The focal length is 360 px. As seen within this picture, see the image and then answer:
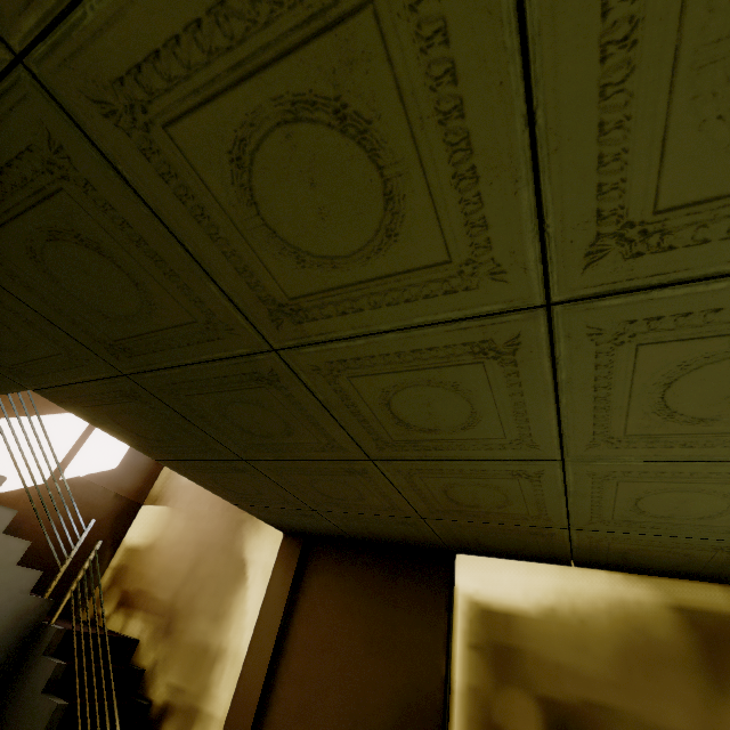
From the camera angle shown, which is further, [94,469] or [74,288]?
[94,469]

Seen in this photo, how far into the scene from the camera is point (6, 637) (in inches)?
137

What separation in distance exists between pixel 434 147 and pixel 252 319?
861 millimetres

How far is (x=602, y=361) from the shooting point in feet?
3.86

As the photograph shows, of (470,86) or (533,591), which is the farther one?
(533,591)

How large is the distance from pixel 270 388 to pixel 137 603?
4.74 meters

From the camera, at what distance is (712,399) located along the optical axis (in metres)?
1.21

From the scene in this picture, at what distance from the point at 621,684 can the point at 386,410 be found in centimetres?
276

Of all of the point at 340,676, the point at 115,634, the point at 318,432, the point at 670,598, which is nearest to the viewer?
the point at 318,432

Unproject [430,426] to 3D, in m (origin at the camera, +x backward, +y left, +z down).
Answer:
(-1.71, -0.31, 0.29)

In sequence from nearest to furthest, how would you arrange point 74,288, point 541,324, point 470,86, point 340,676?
point 470,86 → point 541,324 → point 74,288 → point 340,676

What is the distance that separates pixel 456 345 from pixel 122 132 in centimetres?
110

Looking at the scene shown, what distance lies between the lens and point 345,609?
3564 millimetres

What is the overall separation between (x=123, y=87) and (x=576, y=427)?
1783 mm

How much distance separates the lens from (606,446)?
5.10 ft

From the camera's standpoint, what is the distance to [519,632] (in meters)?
2.93

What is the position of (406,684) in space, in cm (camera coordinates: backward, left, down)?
(-301, -34, 264)

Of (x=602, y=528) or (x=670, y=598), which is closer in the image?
(x=602, y=528)

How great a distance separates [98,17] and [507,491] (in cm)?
240

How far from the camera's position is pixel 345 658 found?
3.30m

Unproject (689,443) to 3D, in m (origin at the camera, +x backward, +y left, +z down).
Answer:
(-1.42, -1.27, 0.30)

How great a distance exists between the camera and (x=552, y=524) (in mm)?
2379

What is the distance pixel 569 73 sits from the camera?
0.65 metres
